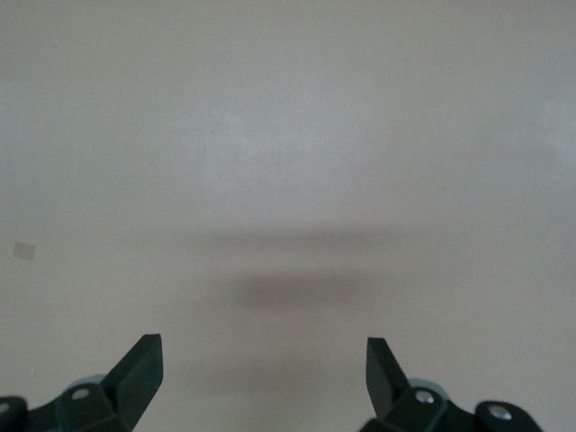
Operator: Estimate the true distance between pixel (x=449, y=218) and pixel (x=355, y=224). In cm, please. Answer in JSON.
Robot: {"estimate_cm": 15.0}
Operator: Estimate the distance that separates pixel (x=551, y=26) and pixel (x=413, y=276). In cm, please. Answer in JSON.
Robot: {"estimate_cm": 43.4}
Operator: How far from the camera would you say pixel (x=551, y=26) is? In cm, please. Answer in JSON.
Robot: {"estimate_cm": 52.5}
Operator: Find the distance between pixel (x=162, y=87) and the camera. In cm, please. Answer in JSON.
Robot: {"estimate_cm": 51.5}
